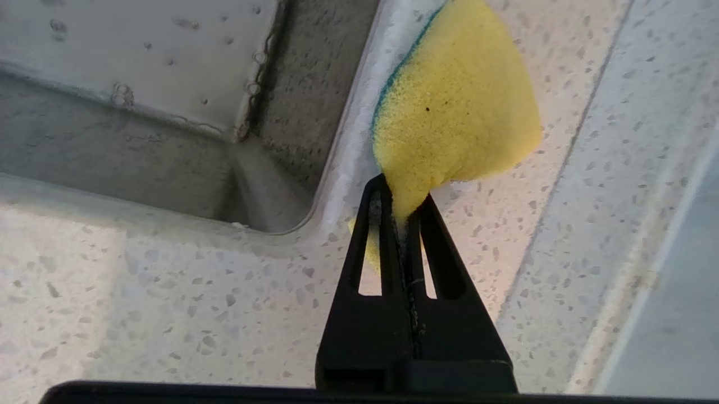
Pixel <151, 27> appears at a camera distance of 11.5 in.
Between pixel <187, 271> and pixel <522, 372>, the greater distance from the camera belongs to pixel <522, 372>.
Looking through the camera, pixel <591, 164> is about 6.4 in away.
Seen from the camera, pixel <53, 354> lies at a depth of 4.6 in.
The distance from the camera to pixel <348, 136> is 5.7 in.
